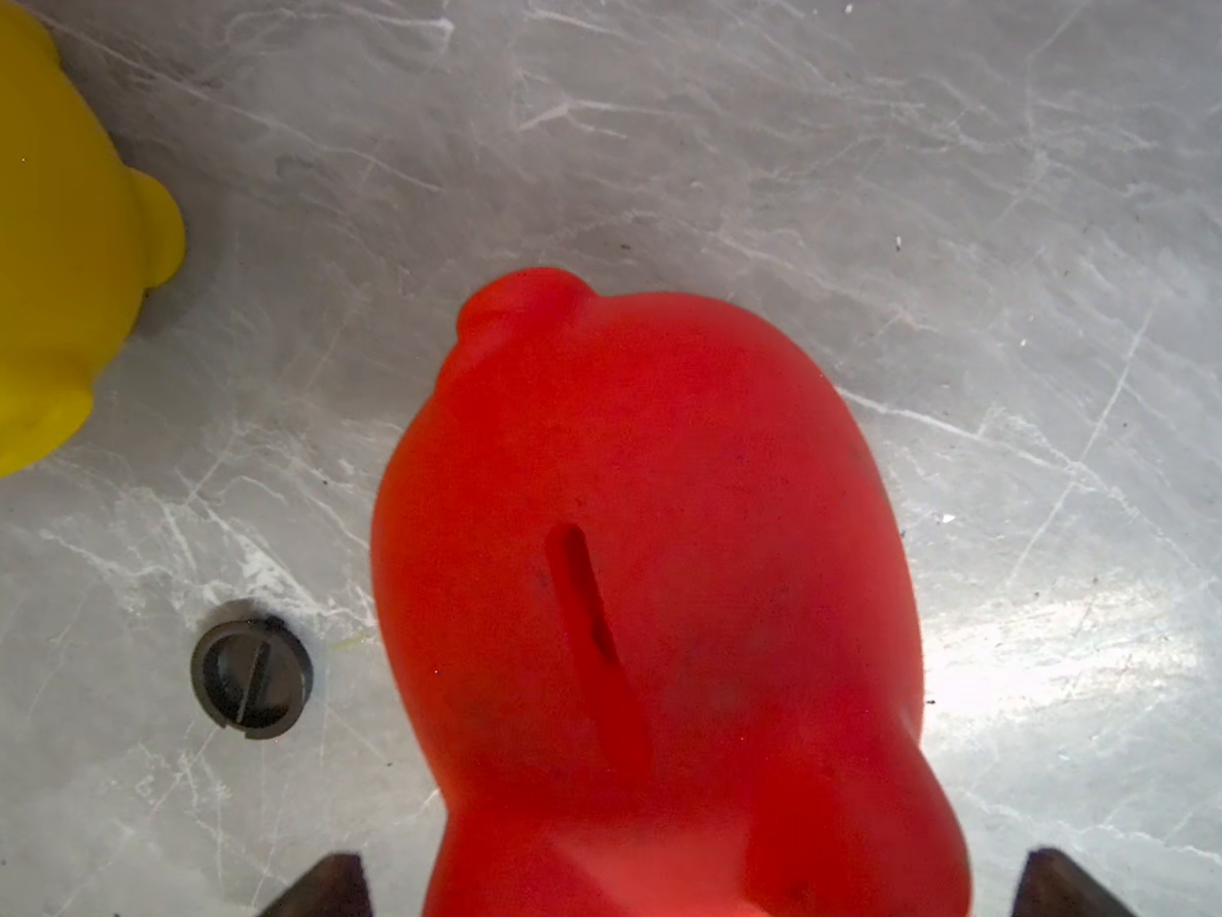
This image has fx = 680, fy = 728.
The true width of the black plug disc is 36 millimeters.
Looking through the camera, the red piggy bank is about 95 millimeters away.
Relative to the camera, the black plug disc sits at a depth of 202 millimeters.
